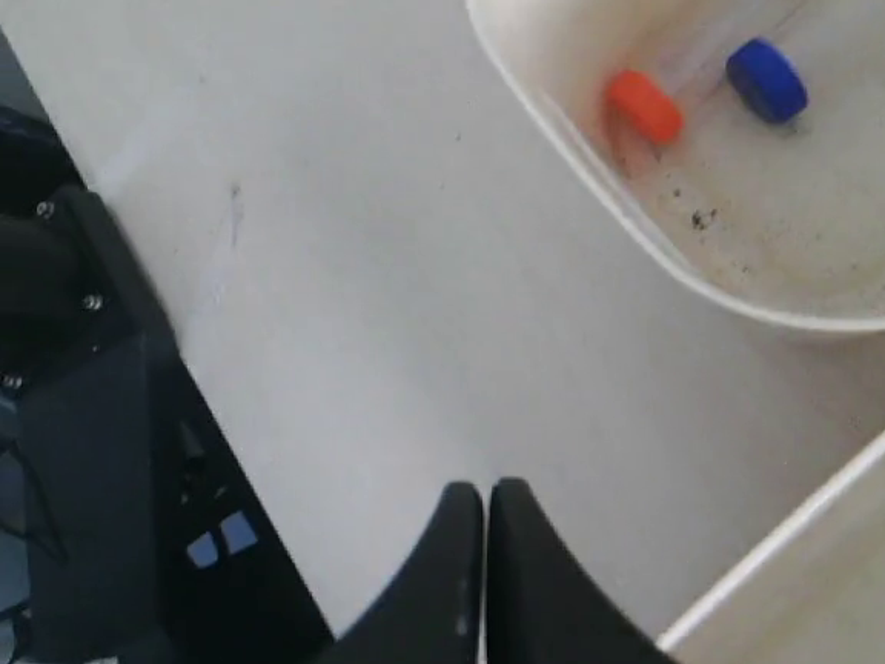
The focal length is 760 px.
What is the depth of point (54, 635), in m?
0.419
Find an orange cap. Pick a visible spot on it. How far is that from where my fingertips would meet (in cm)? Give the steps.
Where the fingertips would meet: pixel (485, 537), depth ≈ 12.0 cm
Orange cap: pixel (633, 92), depth ≈ 31.6 cm
Ahead = object depth - fingertip depth = 31.6 - 12.0 = 19.6 cm
Right of the fingertips ≈ 6.1 cm
Down from the fingertips ≈ -13.3 cm
Distance = √(ahead² + right² + down²) = √(19.6² + 6.1² + (-13.3)²) = 24.5 cm
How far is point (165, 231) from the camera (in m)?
0.434
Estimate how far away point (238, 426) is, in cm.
39.5
